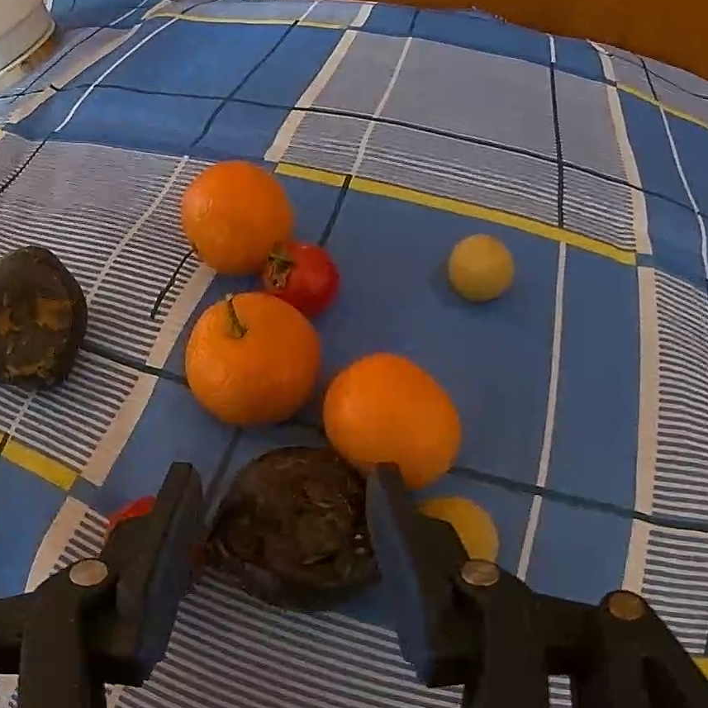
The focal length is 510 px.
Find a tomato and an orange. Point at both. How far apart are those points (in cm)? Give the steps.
Tomato: at (304, 277), depth ≈ 16.2 cm
Orange: at (392, 415), depth ≈ 12.6 cm
Gap in the image plane ≈ 4.5 cm
Depth gap = 16.2 − 12.6 = 3.6 cm
Straight-line distance = √(gap in the image plane² + depth gap²) = √(4.5² + 3.6²) = 5.8 cm
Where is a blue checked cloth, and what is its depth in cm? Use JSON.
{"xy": [458, 111], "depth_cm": 23.2}
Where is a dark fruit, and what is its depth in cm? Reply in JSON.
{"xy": [293, 532], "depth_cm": 11.7}
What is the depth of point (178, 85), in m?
0.266
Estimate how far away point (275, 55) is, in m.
0.276
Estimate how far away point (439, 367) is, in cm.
16.3
